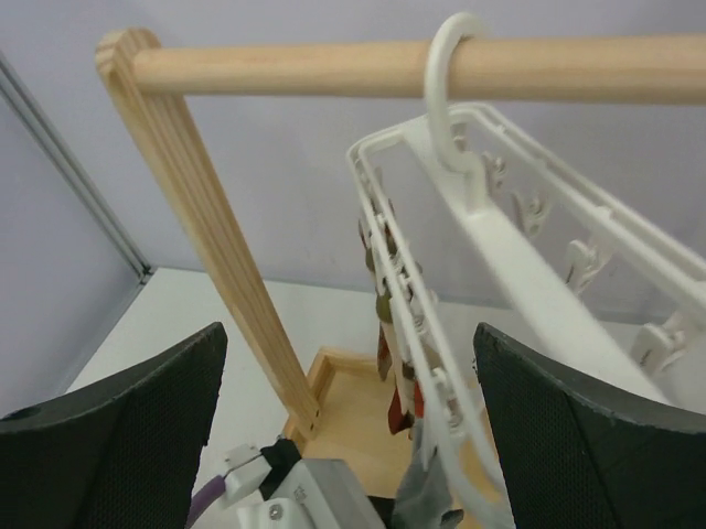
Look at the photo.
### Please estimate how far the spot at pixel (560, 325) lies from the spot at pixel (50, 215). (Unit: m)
0.922 m

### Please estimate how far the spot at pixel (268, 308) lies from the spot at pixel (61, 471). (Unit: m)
0.424 m

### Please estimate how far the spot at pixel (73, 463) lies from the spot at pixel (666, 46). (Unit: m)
0.233 m

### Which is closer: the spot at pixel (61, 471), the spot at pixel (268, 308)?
The spot at pixel (61, 471).

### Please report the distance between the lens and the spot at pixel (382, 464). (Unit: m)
Somewhere near 0.626 m.

